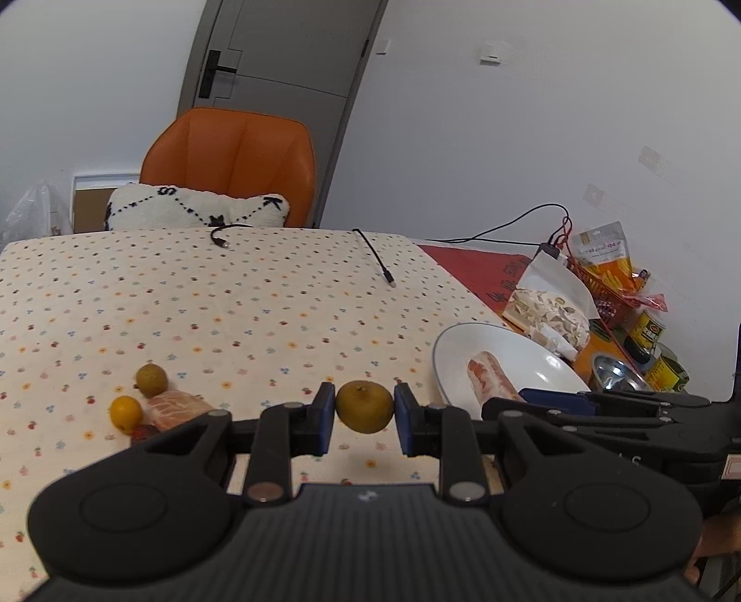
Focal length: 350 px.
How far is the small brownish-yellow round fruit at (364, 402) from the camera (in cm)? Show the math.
True size ≈ 2.4 cm
Endpoints: (364, 380), (364, 434)
Size in pixels = 434 − 380 = 54 px
Depth = focal length × true size / size in pixels = 350 × 2.4 / 54 = 15.6 cm
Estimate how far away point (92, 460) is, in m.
0.154
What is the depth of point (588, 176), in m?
0.748
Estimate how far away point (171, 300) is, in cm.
31.4
